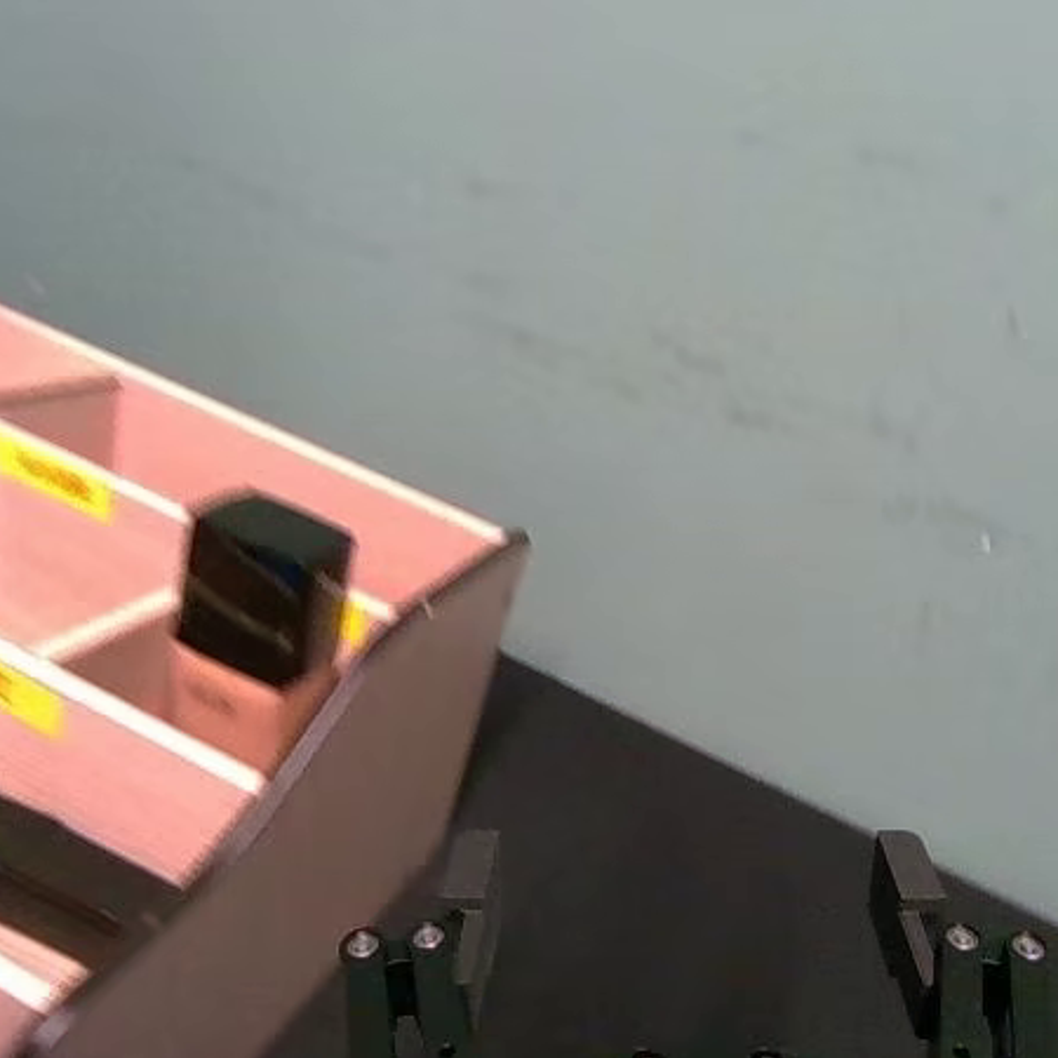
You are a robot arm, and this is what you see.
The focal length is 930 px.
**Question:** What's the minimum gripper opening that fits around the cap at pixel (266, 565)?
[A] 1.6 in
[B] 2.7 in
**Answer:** A

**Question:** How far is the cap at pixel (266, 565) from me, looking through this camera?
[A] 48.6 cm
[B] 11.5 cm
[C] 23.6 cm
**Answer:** C

